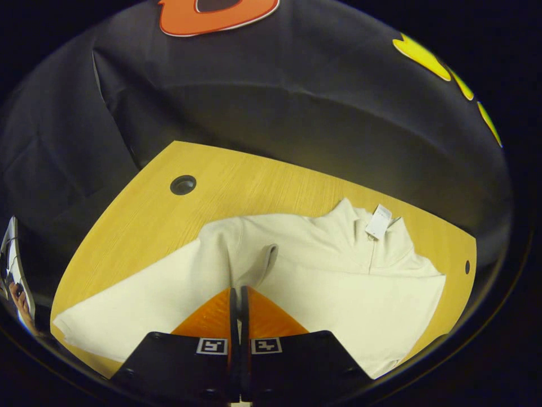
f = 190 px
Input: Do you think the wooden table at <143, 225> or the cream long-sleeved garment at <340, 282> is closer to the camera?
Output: the cream long-sleeved garment
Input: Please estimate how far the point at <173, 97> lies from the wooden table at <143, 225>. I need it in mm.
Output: about 327 mm
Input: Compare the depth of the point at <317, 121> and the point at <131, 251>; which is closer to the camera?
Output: the point at <131, 251>
